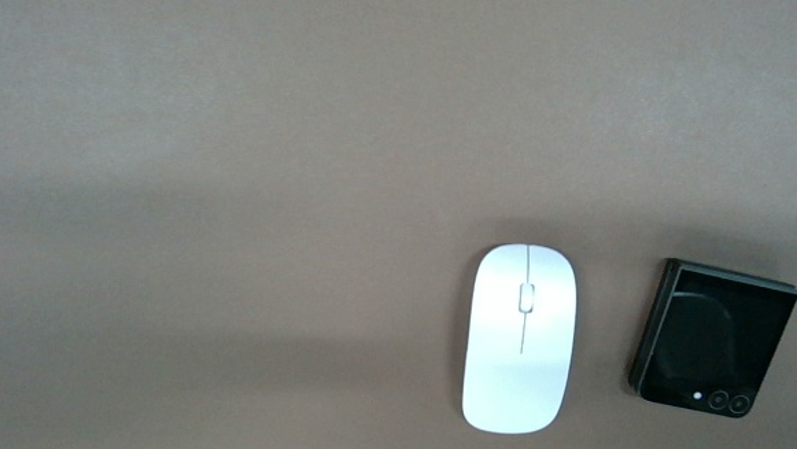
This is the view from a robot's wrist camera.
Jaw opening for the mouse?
about 56 mm
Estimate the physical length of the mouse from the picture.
about 107 mm
